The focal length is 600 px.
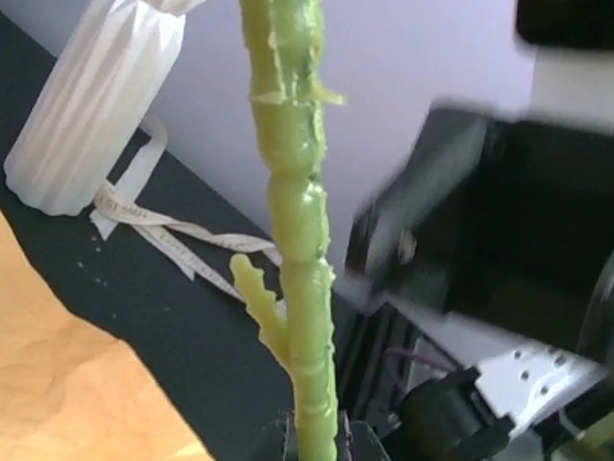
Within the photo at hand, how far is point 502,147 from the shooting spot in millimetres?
179

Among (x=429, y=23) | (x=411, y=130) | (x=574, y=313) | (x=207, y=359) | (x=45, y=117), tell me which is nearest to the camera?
(x=574, y=313)

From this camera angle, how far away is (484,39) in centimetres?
67.9

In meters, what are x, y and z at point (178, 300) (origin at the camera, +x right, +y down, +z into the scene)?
(-0.123, 0.068, 0.575)

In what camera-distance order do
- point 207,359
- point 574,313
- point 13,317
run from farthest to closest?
point 207,359 → point 13,317 → point 574,313

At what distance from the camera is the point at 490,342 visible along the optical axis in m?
0.823

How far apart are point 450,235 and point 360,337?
0.582 metres

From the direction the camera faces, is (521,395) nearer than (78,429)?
No

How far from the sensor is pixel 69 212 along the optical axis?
22.02 inches

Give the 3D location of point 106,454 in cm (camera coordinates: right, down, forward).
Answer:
(-13.7, 15.3, 40.7)

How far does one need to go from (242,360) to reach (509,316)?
417 millimetres

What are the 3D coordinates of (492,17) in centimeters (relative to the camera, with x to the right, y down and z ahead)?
(20.6, -23.7, 66.9)

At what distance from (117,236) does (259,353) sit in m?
0.179

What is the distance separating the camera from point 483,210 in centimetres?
18.9

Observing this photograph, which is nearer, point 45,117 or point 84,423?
point 84,423

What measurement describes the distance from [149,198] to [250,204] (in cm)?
18.5

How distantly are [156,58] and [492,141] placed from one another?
36.5cm

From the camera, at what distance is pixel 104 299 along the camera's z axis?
51.9 cm

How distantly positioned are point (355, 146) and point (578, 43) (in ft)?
1.956

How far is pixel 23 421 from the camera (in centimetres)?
38.7

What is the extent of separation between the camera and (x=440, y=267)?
0.602ft

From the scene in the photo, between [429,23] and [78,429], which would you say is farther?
[429,23]

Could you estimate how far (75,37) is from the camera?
476 millimetres
